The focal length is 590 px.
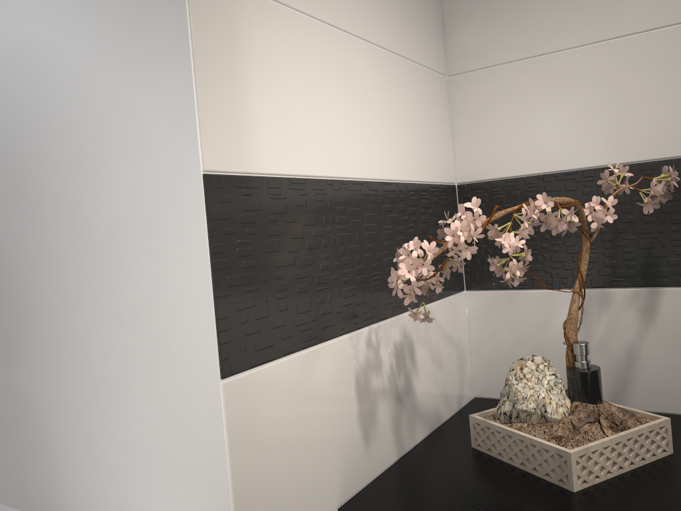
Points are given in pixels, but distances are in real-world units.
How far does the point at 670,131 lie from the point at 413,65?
575 millimetres

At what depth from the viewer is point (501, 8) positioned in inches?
57.1

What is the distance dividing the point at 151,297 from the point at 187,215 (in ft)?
0.46

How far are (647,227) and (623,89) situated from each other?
1.02 ft

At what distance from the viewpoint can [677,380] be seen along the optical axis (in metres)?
1.29

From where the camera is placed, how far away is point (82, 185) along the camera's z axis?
0.93 metres

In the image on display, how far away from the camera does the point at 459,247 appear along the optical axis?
1029 millimetres

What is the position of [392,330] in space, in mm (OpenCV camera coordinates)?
(104, 190, 1191)

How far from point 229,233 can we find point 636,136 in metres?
0.97

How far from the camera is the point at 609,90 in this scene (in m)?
1.33

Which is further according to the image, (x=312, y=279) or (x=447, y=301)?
(x=447, y=301)

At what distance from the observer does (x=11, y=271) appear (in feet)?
3.46

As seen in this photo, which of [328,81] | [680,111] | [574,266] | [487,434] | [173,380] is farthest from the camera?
[574,266]

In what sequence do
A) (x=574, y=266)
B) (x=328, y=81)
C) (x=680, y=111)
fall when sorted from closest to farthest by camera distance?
(x=328, y=81) < (x=680, y=111) < (x=574, y=266)

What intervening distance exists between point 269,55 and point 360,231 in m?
0.37

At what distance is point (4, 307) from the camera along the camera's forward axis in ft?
3.53

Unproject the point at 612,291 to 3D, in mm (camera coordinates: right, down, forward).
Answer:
(621, 127, 1348)

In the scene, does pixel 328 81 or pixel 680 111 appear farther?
pixel 680 111

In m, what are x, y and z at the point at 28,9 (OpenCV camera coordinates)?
(-0.52, -0.38, 0.98)

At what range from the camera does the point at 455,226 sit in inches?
40.5

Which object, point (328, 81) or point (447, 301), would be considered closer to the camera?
point (328, 81)

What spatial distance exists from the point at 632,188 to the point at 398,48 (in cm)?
58

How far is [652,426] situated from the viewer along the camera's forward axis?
1071 mm
